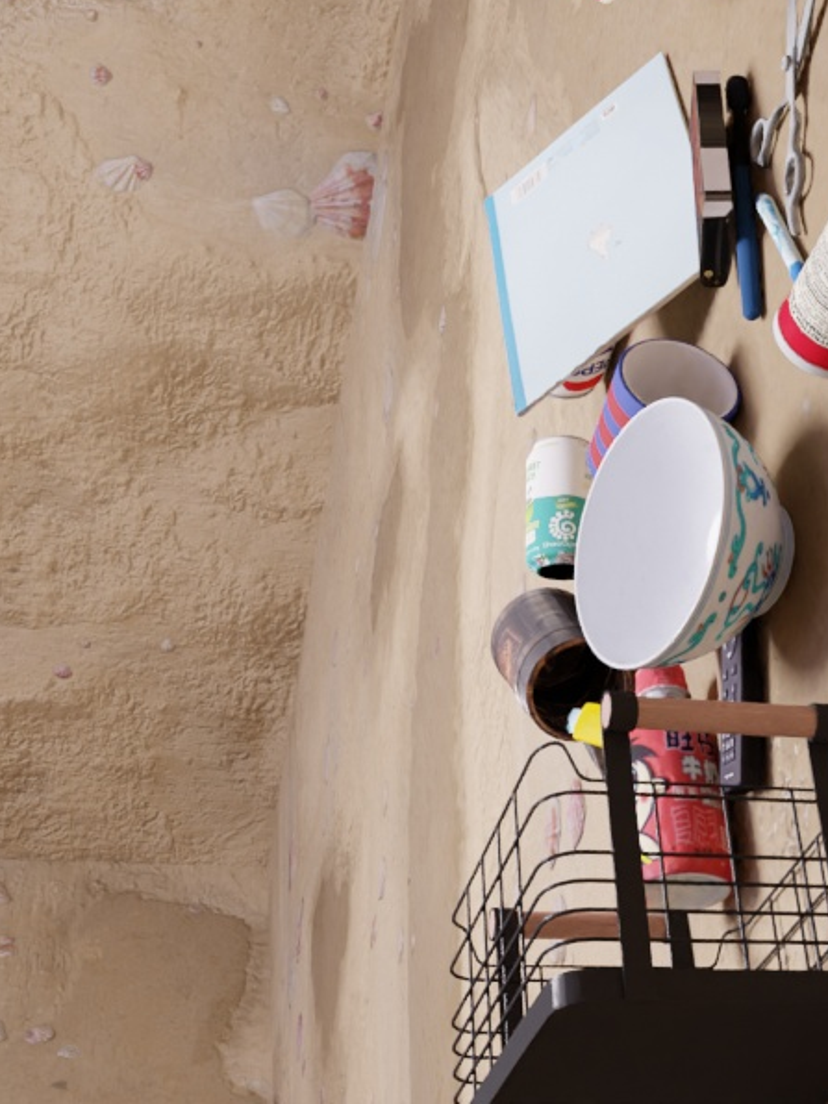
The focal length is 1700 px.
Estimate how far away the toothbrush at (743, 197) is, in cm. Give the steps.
Edges: (737, 75), (754, 321)
Real span across the view ~ 14.7 cm
Span in the image = sqrt((754 - 737)**2 + (321 - 75)**2) = 247 px
Distance from the camera = focal length * real span / span in the image = 1700 * 14.7 / 247 = 101.2 cm
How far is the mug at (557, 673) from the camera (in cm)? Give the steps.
Edges: (513, 598), (582, 705)
Real span across the view ~ 8.9 cm
Span in the image = sqrt((582 - 513)**2 + (705 - 598)**2) = 127 px
Distance from the camera = focal length * real span / span in the image = 1700 * 8.9 / 127 = 119.1 cm
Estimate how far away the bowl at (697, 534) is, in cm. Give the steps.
Edges: (680, 397), (680, 664)
Real span across the view ~ 14.2 cm
Span in the image = 664 - 397 = 267 px
Distance from the camera = focal length * real span / span in the image = 1700 * 14.2 / 267 = 90.4 cm
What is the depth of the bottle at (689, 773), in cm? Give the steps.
Edges: (664, 667), (692, 910)
Real span across the view ~ 13.8 cm
Span in the image = sqrt((692 - 664)**2 + (910 - 667)**2) = 245 px
Distance from the camera = focal length * real span / span in the image = 1700 * 13.8 / 245 = 95.8 cm
